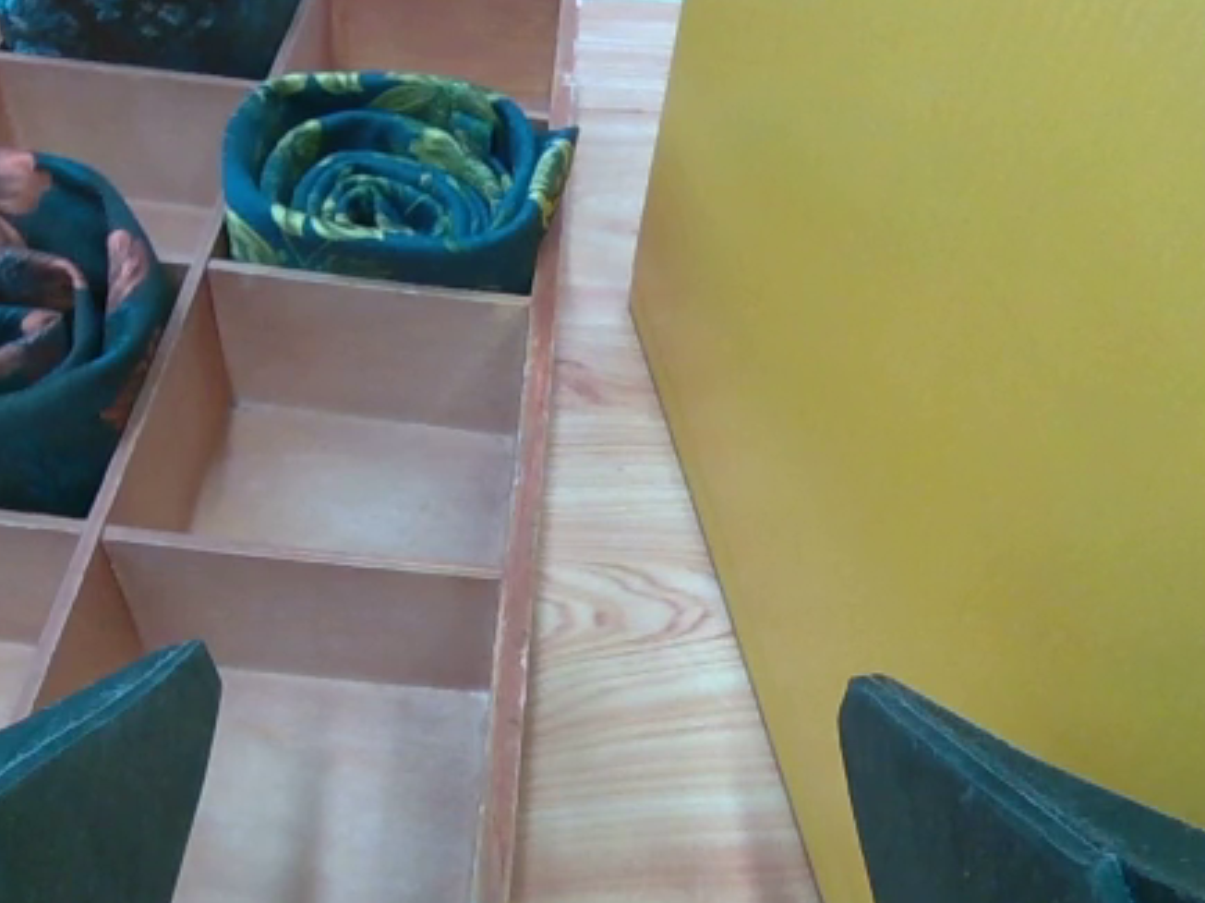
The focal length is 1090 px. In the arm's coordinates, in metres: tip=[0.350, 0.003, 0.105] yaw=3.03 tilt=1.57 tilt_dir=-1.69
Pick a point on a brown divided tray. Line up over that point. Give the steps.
Brown divided tray: at (322, 499)
Spot straight below the gripper: (510, 829)
Gap right in the image ≈ -0.050 m
Gap up in the image ≈ 0.109 m
Image right, in the arm's axes = (cos(yaw), sin(yaw)) = (cos(3.03), sin(3.03)) = (-0.994, 0.111)
Image up, in the arm's axes = (-sin(yaw), cos(yaw)) = (-0.111, -0.994)
Move = gap right * image right + gap up * image up = -0.050 * (-0.994, 0.111) + 0.109 * (-0.111, -0.994) = (0.038, -0.114) m
Target = tip + move = (0.350, 0.003) + (0.038, -0.114) = (0.388, -0.111) m
Distance to move = sqrt(0.038^2 + (-0.114)^2) = 0.120 m
Lined up before moving (within 0.02 m)? 0.120 >= 0.02, so no
